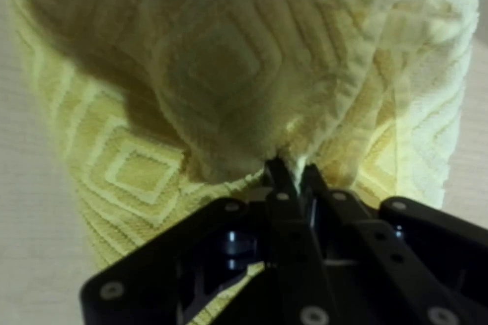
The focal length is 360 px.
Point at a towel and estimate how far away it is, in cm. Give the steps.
Pixel: (141, 171)
Edge pixels: (49, 118), (460, 118)
Apparent size = 460 - 49 = 411 px
Actual size ≈ 18.5 cm
Distance from the camera = focal length * actual size / apparent size = 360 * 18.5 / 411 = 16.2 cm
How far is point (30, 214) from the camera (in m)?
0.197
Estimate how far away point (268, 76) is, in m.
0.154
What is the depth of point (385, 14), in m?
0.149
